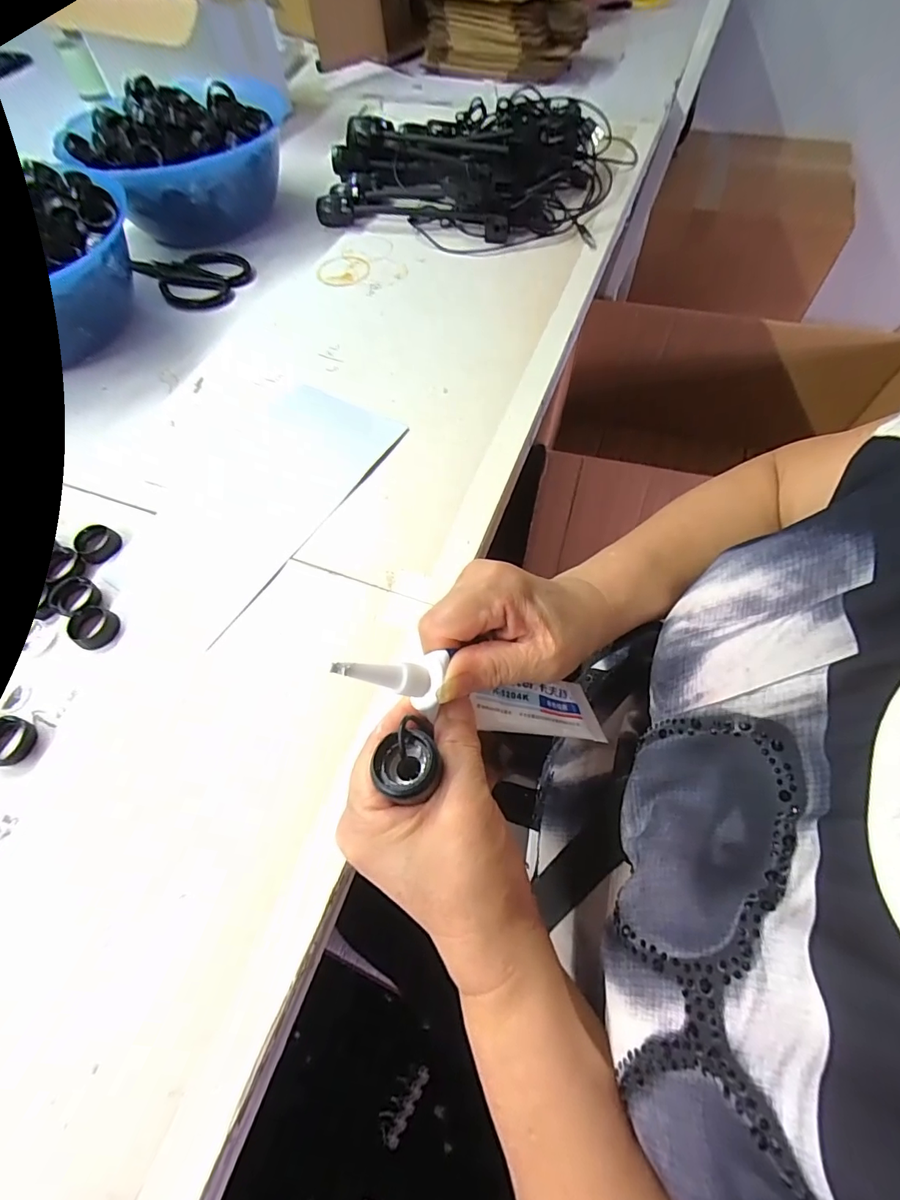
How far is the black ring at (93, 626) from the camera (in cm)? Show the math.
Edge pixels: (66, 628), (120, 628)
Real size ≈ 3.7 cm
Size in the image = 120 - 66 = 54 px
Focal length ≈ 480 px
Depth = focal length × real size / size in the image = 480 × 3.7 / 54 = 32.9 cm
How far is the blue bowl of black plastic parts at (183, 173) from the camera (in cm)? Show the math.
Edge pixels: (54, 153), (279, 153)
Real size ≈ 25.6 cm
Size in the image = 279 - 54 = 225 px
Depth = focal length × real size / size in the image = 480 × 25.6 / 225 = 54.6 cm
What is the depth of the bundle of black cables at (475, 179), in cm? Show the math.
Edge pixels: (332, 170), (636, 153)
Real size ≈ 35.9 cm
Size in the image = √((636 - 332)² + (170 - 153)²) = 304 px
Depth = focal length × real size / size in the image = 480 × 35.9 / 304 = 56.7 cm
